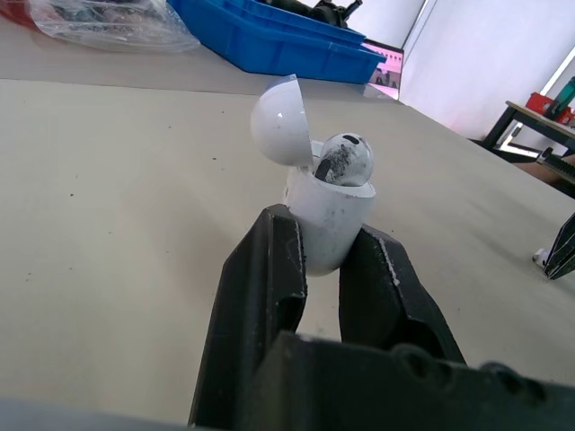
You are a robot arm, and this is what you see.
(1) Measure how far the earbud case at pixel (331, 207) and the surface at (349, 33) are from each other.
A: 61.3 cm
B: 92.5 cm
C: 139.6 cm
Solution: A: 61.3 cm
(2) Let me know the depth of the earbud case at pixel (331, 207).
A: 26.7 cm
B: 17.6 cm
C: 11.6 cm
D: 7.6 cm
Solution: D: 7.6 cm
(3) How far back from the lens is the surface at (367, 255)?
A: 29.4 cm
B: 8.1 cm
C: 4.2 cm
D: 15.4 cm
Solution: B: 8.1 cm
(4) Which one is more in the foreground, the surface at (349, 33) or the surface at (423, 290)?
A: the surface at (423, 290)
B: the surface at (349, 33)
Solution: A: the surface at (423, 290)
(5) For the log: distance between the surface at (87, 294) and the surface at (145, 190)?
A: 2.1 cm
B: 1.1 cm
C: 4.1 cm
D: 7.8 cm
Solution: D: 7.8 cm
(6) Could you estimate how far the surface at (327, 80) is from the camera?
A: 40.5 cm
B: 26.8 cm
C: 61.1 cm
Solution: C: 61.1 cm
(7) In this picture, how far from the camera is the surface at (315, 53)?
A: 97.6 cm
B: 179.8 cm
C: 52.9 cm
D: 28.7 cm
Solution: C: 52.9 cm
